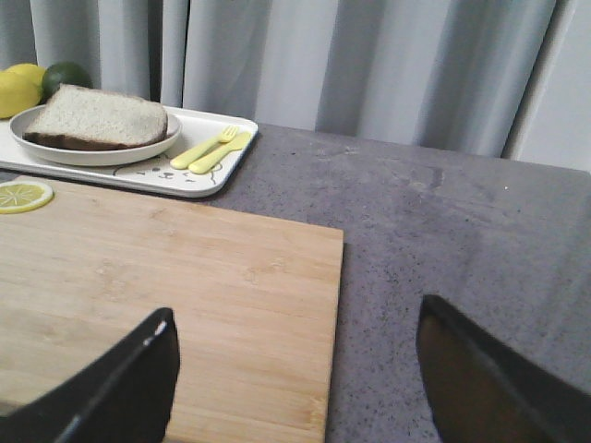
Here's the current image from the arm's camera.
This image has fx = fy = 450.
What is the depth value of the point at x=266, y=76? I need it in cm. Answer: 75.1
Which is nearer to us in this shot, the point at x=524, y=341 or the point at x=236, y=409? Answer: point at x=236, y=409
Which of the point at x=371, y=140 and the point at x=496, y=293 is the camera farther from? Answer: point at x=371, y=140
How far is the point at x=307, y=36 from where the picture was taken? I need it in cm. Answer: 70.3
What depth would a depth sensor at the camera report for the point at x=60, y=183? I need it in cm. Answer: 45.8
